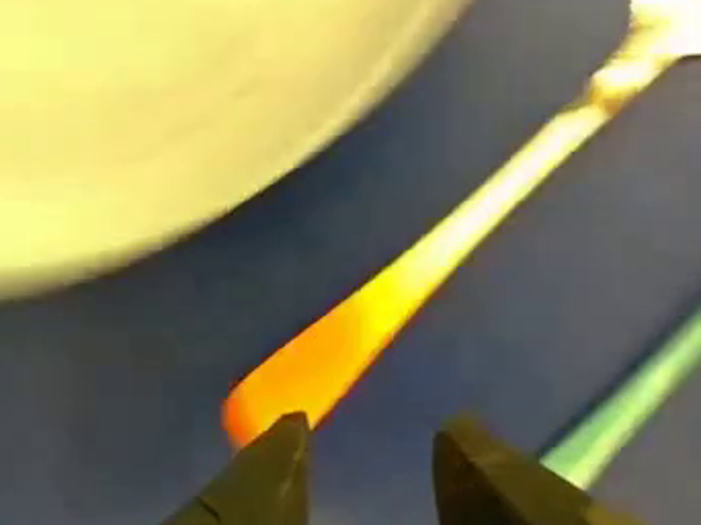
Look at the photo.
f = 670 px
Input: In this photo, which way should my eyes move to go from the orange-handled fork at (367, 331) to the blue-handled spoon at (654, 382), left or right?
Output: right
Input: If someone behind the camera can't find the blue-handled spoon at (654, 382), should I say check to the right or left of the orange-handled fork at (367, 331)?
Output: right
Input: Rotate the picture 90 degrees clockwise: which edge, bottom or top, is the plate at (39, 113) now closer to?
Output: top
